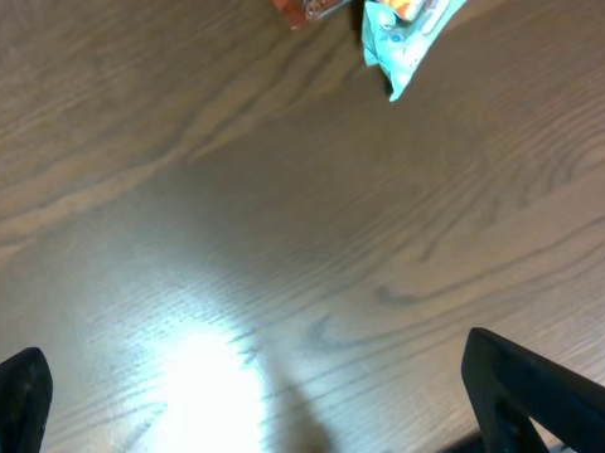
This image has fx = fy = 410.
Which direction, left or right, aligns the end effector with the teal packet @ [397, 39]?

right

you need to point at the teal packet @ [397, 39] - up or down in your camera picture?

up

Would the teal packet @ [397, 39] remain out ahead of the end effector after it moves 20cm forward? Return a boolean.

true

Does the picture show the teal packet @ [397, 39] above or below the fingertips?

above

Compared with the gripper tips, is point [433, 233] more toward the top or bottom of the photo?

top

